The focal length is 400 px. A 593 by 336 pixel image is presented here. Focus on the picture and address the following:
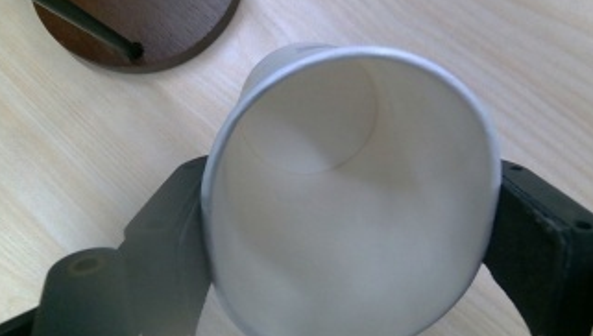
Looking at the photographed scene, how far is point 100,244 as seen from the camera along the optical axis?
0.662 ft

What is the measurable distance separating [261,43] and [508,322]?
0.590 feet

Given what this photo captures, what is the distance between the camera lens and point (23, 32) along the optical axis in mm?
210

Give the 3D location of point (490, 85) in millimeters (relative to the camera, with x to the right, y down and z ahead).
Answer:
(95, -40, 192)

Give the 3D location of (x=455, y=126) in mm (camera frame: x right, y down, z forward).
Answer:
(35, -9, 88)

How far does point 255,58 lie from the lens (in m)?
0.201

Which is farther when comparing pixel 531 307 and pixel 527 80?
pixel 527 80

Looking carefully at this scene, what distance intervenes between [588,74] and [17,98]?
0.941 ft

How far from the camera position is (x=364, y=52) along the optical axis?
0.070m

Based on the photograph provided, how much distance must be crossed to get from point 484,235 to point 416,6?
0.481ft

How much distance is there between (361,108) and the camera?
0.490ft

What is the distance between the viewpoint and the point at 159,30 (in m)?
0.193

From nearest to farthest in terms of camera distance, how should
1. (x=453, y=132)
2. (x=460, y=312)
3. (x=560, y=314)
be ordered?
(x=560, y=314) → (x=453, y=132) → (x=460, y=312)

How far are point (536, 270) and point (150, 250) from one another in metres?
0.069

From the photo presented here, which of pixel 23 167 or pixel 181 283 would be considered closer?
pixel 181 283

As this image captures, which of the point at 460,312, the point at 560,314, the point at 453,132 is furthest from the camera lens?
the point at 460,312

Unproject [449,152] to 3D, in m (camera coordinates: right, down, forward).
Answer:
(0.036, -0.004, 0.093)

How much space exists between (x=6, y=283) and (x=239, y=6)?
18.0 cm

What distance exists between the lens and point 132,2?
0.195m

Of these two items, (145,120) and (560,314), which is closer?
(560,314)

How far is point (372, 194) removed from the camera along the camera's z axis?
0.135 m

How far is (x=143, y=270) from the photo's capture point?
0.068 m

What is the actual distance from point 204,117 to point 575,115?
18.2cm
